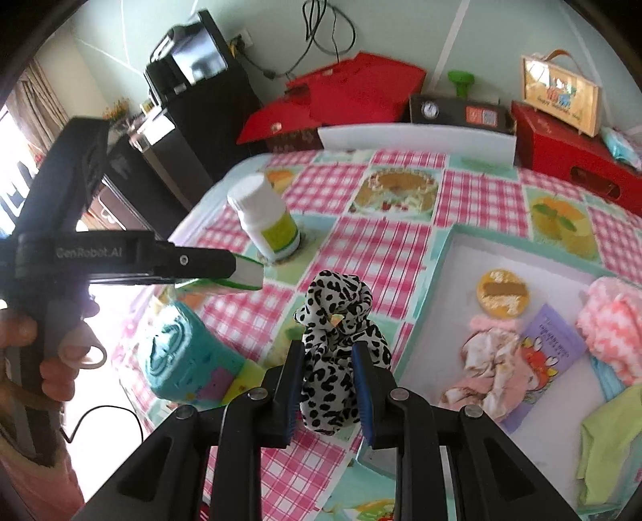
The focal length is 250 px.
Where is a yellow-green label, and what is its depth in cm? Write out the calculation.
Pixel: (279, 236)
Opposite edges: (268, 244), (294, 222)
Apparent size = √((294 - 268)² + (244 - 222)²) = 34 px
Actual size ≈ 4.2 cm
Depth = focal length × actual size / apparent size = 250 × 4.2 / 34 = 30.9 cm
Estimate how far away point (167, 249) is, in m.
0.104
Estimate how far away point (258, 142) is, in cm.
70.9
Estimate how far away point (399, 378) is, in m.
0.169
